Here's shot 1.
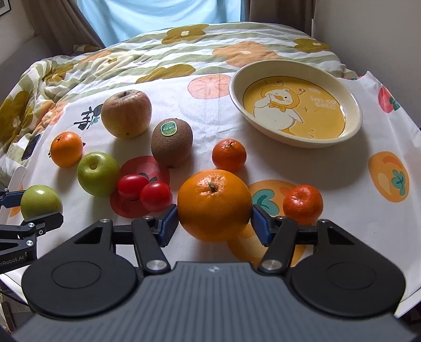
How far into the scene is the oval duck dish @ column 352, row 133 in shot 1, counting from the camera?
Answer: 0.192 m
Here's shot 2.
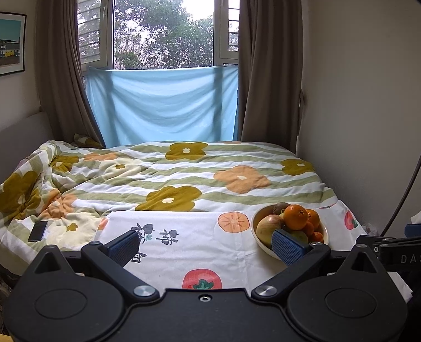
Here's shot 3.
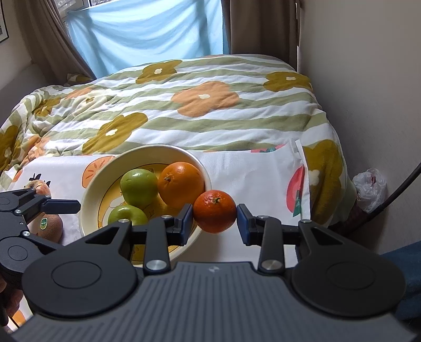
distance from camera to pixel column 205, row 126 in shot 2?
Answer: 1.767 m
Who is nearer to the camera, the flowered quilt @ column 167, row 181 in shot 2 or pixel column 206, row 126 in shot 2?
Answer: the flowered quilt @ column 167, row 181 in shot 2
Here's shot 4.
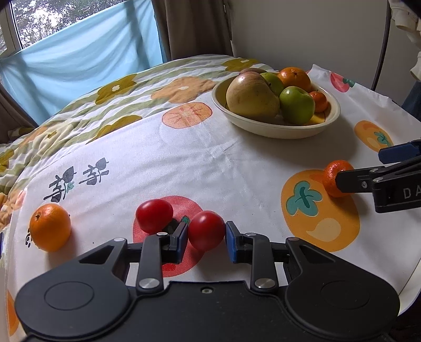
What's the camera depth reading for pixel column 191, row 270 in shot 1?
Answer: 0.055 m
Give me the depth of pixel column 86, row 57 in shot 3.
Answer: 1.298 m
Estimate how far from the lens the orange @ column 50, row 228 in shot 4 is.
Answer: 0.155 m
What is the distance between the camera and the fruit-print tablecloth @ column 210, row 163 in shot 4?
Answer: 0.229 m
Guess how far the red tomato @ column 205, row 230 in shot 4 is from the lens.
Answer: 0.141 m
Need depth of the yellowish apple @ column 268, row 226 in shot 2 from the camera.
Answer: 0.405 m
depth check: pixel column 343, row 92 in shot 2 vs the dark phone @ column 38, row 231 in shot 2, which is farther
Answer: pixel column 343, row 92 in shot 2
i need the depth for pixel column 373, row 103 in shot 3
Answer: 0.513 m
